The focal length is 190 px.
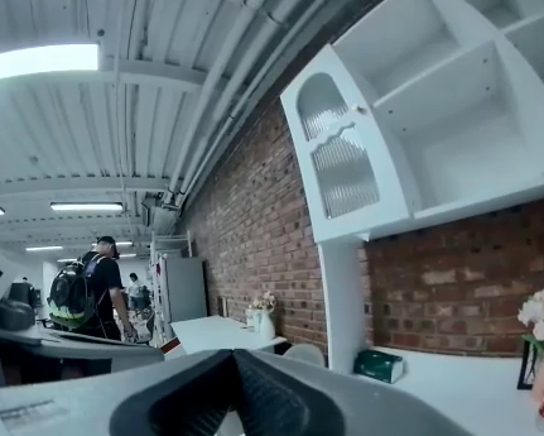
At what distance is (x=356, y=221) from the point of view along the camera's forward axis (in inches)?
21.53

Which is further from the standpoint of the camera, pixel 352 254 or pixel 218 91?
pixel 218 91

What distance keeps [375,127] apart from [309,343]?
3.632 ft

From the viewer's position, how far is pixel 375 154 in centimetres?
50.8

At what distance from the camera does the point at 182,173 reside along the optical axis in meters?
2.456

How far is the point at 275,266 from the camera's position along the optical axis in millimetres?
1319

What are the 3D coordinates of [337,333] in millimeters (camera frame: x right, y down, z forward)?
(245, 386, 591)

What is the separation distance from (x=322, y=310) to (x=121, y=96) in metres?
2.424

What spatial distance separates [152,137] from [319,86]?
7.127 feet

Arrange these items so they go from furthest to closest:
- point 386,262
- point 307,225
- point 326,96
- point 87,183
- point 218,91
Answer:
point 87,183, point 218,91, point 307,225, point 386,262, point 326,96

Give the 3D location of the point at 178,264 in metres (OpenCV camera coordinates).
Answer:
(-1.205, 0.589, 2.214)

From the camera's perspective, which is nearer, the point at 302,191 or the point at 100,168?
the point at 302,191

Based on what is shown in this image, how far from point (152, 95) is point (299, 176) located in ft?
5.398

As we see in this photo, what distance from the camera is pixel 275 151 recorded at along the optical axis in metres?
1.377

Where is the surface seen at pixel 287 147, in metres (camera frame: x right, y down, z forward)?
(0.108, -0.471, 1.287)

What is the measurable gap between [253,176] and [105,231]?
474.1 centimetres

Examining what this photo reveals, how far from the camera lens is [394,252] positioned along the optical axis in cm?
73.4

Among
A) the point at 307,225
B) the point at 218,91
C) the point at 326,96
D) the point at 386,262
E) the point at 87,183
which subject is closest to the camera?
the point at 326,96

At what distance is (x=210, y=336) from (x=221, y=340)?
0.172 meters

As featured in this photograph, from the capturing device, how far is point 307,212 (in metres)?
1.129

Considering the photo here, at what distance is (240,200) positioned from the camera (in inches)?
69.52

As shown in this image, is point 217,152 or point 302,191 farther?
point 217,152

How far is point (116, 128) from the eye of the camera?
5.481ft
